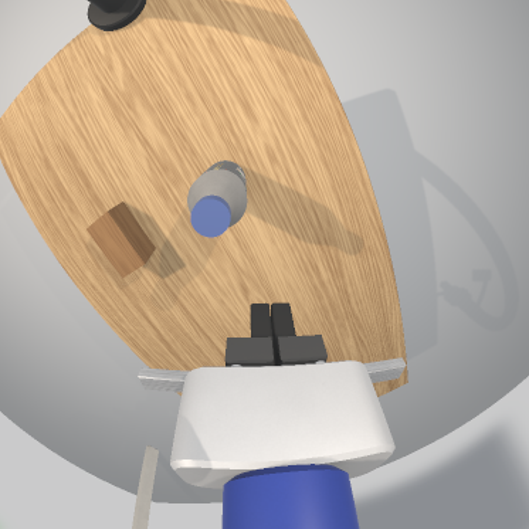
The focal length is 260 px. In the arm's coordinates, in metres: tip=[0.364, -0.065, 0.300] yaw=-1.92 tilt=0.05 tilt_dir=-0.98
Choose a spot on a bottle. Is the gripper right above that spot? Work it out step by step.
Bottle: at (212, 207)
Spot straight below the gripper: (253, 205)
Error right in the picture ≈ -0.036 m
Error up in the picture ≈ 0.046 m
Picture right, in the arm's axes = (cos(yaw), sin(yaw)) = (cos(-1.92), sin(-1.92)) = (-0.342, -0.940)
Picture up, in the arm's axes = (-sin(yaw), cos(yaw)) = (0.940, -0.342)
Move = error right × picture right + error up × picture up = -0.036 × (-0.342, -0.940) + 0.046 × (0.940, -0.342) = (0.056, 0.018) m
New position = tip + move = (0.364, -0.065) + (0.056, 0.018) = (0.420, -0.047) m
Distance to move = √(0.056² + 0.018²) = 0.059 m
Lined up (within 0.02 m)? 0.059 ≥ 0.02, so no
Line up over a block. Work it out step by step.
Block: at (122, 240)
Spot straight below the gripper: (253, 205)
Error right in the picture ≈ -0.181 m
Error up in the picture ≈ -0.024 m
Picture right, in the arm's axes = (cos(yaw), sin(yaw)) = (cos(-1.92), sin(-1.92)) = (-0.342, -0.940)
Picture up, in the arm's axes = (-sin(yaw), cos(yaw)) = (0.940, -0.342)
Move = error right × picture right + error up × picture up = -0.181 × (-0.342, -0.940) + (-0.024) × (0.940, -0.342) = (0.039, 0.178) m
New position = tip + move = (0.364, -0.065) + (0.039, 0.178) = (0.403, 0.113) m
Distance to move = √(0.039² + 0.178²) = 0.182 m
Lined up to begin with (within 0.02 m)? 0.182 ≥ 0.02, so no
